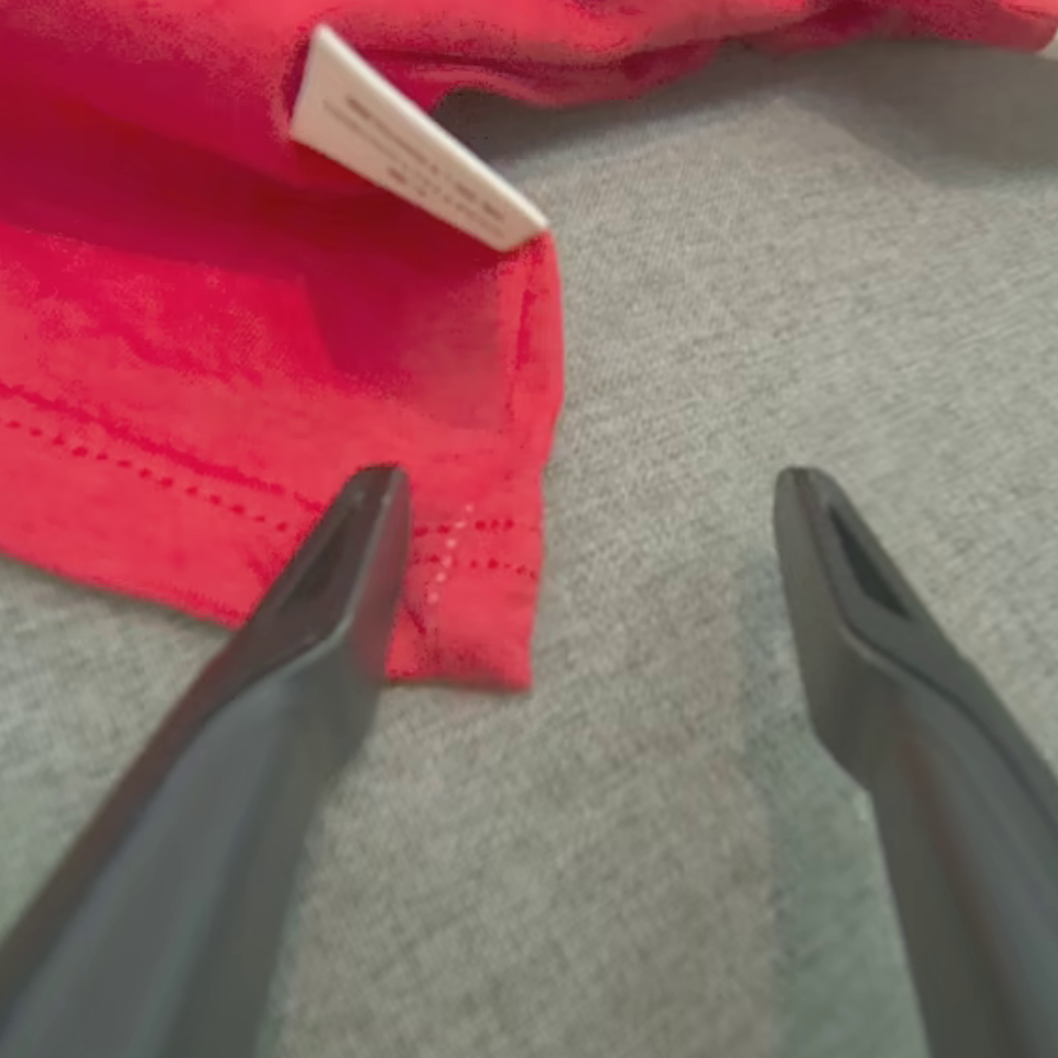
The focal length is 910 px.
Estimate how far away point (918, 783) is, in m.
0.070
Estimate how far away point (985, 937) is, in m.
0.059
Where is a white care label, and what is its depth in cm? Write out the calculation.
Position in the image: (361, 120)
Edge pixels: (303, 75), (506, 251)
Apparent size = √((506 - 303)² + (251 - 75)²) = 269 px
Physical size ≈ 2.9 cm
Distance = focal length · physical size / apparent size = 910 · 2.9 / 269 = 9.8 cm
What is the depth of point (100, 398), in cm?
9.6
